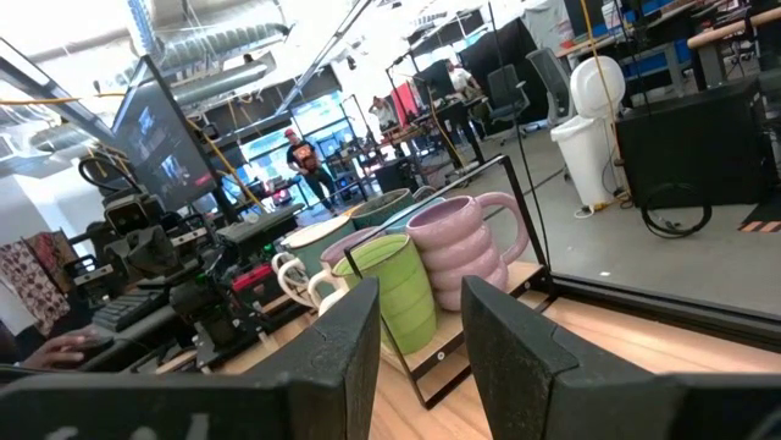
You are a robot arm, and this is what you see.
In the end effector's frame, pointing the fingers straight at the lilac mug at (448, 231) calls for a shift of 4.8 cm right and 9.0 cm down.
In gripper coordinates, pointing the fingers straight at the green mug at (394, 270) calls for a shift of 0.5 cm left and 11.6 cm down.
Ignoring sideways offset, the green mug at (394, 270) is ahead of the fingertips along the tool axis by 23.2 cm.
